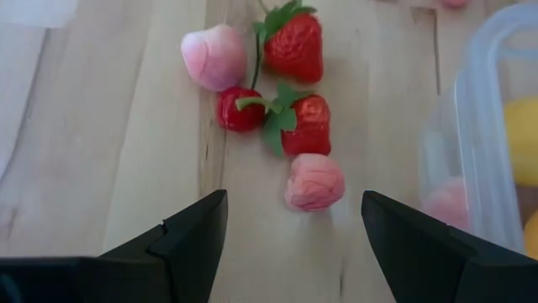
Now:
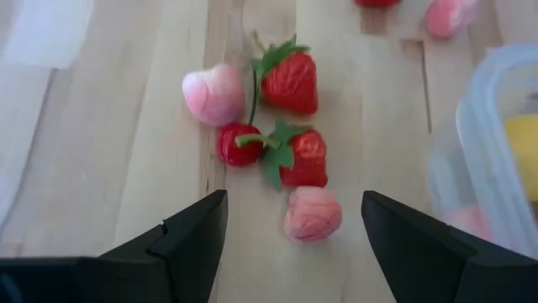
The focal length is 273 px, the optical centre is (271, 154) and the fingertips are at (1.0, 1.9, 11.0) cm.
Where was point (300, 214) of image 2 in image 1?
[302, 181]
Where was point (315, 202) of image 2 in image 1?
[318, 169]
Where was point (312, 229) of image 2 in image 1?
[314, 196]
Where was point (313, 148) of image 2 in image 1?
[317, 112]
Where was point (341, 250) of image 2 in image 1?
[342, 223]
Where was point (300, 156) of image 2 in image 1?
[303, 120]
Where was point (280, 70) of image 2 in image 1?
[284, 31]
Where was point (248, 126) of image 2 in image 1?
[250, 91]
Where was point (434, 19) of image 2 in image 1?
out of view
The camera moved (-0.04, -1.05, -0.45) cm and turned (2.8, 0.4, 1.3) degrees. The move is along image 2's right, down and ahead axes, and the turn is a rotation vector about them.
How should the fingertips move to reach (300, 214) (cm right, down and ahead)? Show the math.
In image 1: (302, 181)
Lens distortion: small
With the camera's turn undone = (302, 181) rotated by (-2.8, -0.4, -1.3) degrees = (301, 194)
Shift in y = 194 - 214 = -20 px
Pixels from centre = 194 - 154 = 40 px
Depth = (focal length * move down - pixels from centre * move ahead) / shift = (273 * (-1.05) - 40 * (-0.45)) / (-20) = (-286.65 - (-18)) / (-20) = -268.65 / (-20) = 13.4 cm
Right of the camera = (x - centre x) * depth / focal length = (300 - 271) * 13.4 / 273 = 1.4 cm
Down from the camera = (y - centre y) * depth / focal length = (214 - 154) * 13.4 / 273 = 2.9 cm
Offset = (right, down, depth) - fingertips = (1.4, 2.9, 13.4) - (1.0, 1.9, 11.0) = (0.4, 1.0, 2.4) cm
Between the fingers? no
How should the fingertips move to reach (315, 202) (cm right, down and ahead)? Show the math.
In image 1: (318, 169)
Lens distortion: small
With the camera's turn undone = (318, 169) rotated by (-2.8, -0.4, -1.3) degrees = (317, 181)
Shift in y = 181 - 202 = -21 px
Pixels from centre = 181 - 154 = 27 px
Depth = (focal length * move down - pixels from centre * move ahead) / shift = (273 * (-1.05) - 27 * (-0.45)) / (-21) = (-286.65 - (-12.15)) / (-21) = -274.5 / (-21) = 13.1 cm
Right of the camera = (x - centre x) * depth / focal length = (315 - 271) * 13.1 / 273 = 2.1 cm
Down from the camera = (y - centre y) * depth / focal length = (202 - 154) * 13.1 / 273 = 2.3 cm
Offset = (right, down, depth) - fingertips = (2.1, 2.3, 13.1) - (1.0, 1.9, 11.0) = (1.1, 0.4, 2.1) cm
Between the fingers? no
